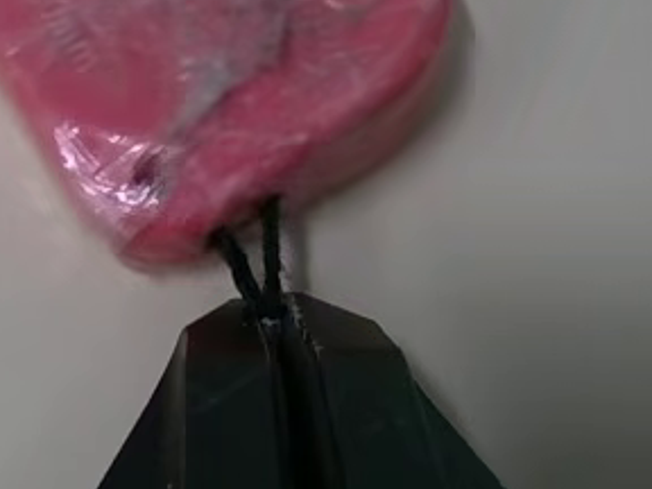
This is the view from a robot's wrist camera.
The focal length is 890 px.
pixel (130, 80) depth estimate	9.6 centimeters.
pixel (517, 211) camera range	10.9 centimeters.
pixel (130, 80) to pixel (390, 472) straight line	5.2 centimeters.
